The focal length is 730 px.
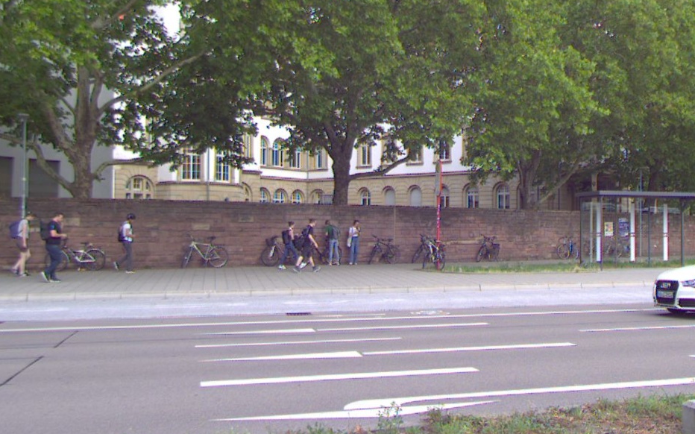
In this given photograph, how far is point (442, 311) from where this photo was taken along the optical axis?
552 inches

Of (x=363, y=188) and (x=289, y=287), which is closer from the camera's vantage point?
(x=289, y=287)

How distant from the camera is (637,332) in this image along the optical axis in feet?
33.8

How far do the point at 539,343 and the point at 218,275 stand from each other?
12348 mm

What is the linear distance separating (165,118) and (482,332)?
1808 centimetres

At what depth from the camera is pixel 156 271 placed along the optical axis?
857 inches

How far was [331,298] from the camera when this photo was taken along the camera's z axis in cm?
1678

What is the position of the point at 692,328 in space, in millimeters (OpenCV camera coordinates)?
(5199, 1620, 10644)

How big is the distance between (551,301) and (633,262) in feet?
33.6

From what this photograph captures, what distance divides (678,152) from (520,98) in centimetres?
1704

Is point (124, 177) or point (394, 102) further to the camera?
point (124, 177)

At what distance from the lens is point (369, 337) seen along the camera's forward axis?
10.5 meters

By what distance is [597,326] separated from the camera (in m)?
11.1

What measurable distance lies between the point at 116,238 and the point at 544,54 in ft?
47.6

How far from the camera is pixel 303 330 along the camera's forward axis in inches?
446

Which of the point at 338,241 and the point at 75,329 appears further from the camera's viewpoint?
the point at 338,241

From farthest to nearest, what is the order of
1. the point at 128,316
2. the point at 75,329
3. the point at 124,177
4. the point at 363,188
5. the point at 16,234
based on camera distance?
the point at 363,188 > the point at 124,177 > the point at 16,234 > the point at 128,316 > the point at 75,329

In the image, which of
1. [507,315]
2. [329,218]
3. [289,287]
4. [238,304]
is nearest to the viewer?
[507,315]

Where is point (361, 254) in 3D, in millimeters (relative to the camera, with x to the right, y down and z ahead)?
(576, 1406, 28558)

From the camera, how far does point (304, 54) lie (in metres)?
20.2

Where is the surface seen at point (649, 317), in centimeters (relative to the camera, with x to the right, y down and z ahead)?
(525, 168, 1233)

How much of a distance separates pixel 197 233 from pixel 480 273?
33.1 feet

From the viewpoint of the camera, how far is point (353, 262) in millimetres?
25051
